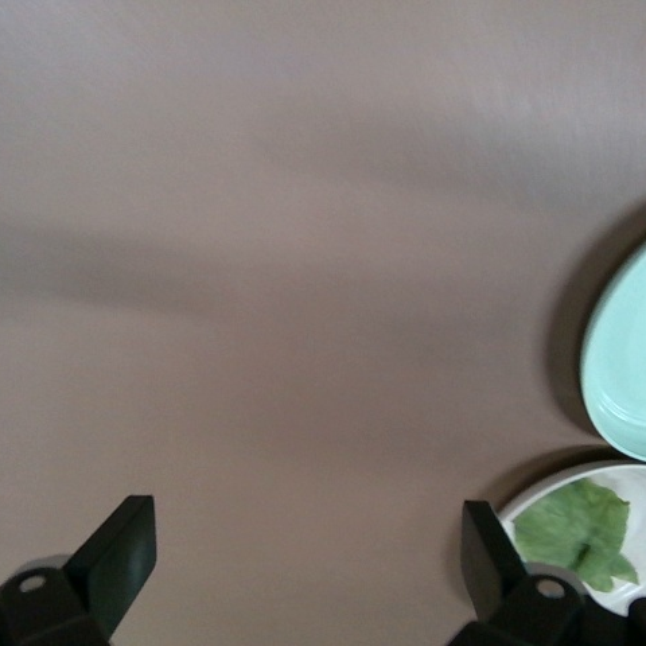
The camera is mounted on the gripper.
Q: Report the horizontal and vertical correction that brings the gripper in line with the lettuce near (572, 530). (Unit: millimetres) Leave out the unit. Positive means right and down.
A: 187, 113
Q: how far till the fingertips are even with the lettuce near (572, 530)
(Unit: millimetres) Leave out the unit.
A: 225
